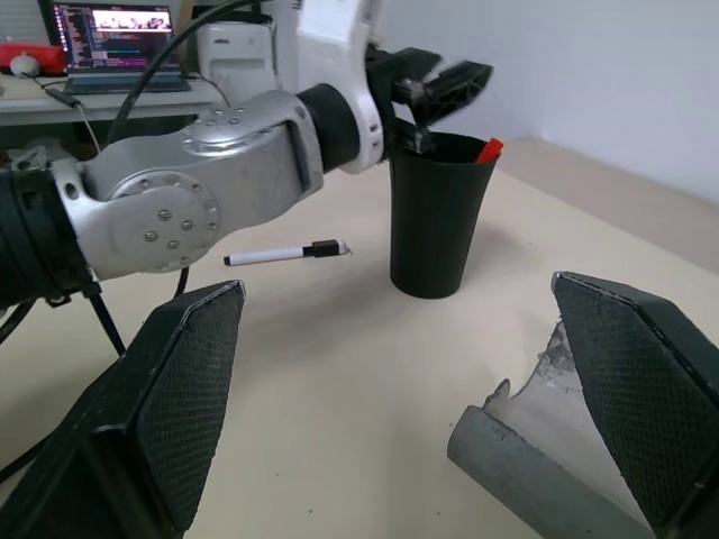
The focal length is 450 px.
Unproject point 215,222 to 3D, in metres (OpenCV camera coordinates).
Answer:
(-0.067, -0.023, 0.215)

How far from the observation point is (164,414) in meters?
0.06

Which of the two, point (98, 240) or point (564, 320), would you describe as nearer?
point (564, 320)

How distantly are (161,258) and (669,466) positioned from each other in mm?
205

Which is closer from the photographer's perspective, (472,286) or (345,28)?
(345,28)

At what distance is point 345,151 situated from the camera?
0.24 metres

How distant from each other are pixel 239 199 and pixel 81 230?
69 millimetres

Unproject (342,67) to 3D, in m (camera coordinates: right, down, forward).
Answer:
(-0.006, -0.103, 0.225)

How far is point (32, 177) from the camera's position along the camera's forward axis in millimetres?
183

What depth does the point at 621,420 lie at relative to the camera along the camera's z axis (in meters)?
0.08

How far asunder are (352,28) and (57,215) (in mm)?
159

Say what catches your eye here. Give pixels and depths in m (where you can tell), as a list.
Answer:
- red marker (489, 149): 0.304 m
- cup (434, 212)

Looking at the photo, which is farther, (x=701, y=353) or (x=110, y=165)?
(x=110, y=165)

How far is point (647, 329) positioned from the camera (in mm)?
71

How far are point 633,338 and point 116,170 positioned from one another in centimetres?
19.9

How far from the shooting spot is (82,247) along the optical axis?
191 millimetres

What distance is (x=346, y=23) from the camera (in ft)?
0.70

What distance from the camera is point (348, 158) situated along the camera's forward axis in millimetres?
249
